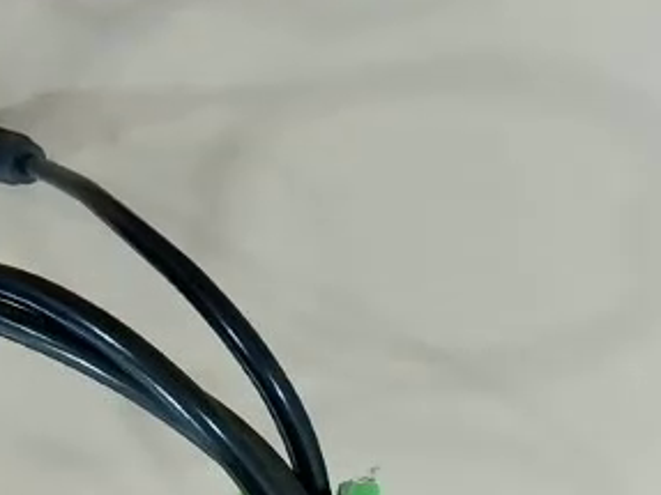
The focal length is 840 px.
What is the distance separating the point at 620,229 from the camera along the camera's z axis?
10.70 inches

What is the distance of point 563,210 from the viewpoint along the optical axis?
0.271 meters

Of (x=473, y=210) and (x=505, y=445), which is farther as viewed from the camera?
(x=505, y=445)

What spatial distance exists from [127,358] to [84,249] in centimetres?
15.8

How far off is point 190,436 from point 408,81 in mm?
161

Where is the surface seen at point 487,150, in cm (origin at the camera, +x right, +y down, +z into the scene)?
(5.0, -3.2, 26.6)

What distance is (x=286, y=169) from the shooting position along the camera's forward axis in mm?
271

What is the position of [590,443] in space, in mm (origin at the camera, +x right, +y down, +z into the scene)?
(98, 72, 296)

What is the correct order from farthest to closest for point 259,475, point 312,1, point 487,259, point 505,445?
point 505,445 > point 487,259 > point 312,1 > point 259,475

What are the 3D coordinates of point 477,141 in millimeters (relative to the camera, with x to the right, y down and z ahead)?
(47, -34, 266)

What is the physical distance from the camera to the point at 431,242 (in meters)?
0.276

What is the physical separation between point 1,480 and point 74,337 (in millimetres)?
216

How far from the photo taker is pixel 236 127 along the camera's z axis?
268 mm

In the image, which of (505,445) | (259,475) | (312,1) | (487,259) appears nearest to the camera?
(259,475)

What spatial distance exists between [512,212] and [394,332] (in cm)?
5.8

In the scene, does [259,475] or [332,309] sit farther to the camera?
[332,309]

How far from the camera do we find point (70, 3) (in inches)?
10.12

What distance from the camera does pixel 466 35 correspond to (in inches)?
10.07

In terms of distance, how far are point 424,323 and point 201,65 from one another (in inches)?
4.49

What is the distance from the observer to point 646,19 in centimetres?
25.1

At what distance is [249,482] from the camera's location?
0.131 metres

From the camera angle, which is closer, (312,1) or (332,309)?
(312,1)
